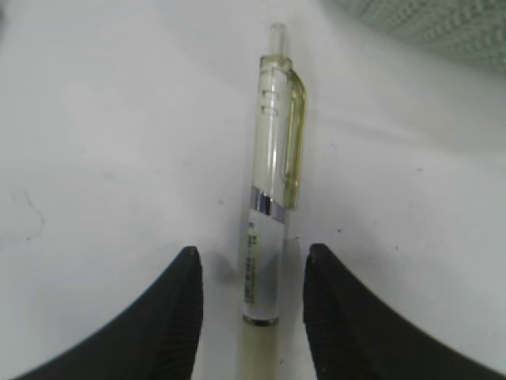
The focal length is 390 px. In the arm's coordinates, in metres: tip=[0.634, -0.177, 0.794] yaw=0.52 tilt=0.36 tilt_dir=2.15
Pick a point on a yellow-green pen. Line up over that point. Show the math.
Yellow-green pen: pixel (269, 206)
Where the gripper would land: (250, 255)
Error right in the image ≈ 0.006 m
Error up in the image ≈ 0.015 m
Image right, in the arm's axes = (cos(yaw), sin(yaw)) = (cos(0.52), sin(0.52)) = (0.868, 0.497)
Image up, in the arm's axes = (-sin(yaw), cos(yaw)) = (-0.497, 0.868)
Move = error right × image right + error up × image up = 0.006 × (0.868, 0.497) + 0.015 × (-0.497, 0.868) = (-0.002, 0.016) m
New position = tip + move = (0.634, -0.177) + (-0.002, 0.016) = (0.632, -0.161) m
Length of the move = √((-0.002)² + 0.016²) = 0.016 m
Lined up already (within 0.02 m)? 0.016 < 0.02, so yes
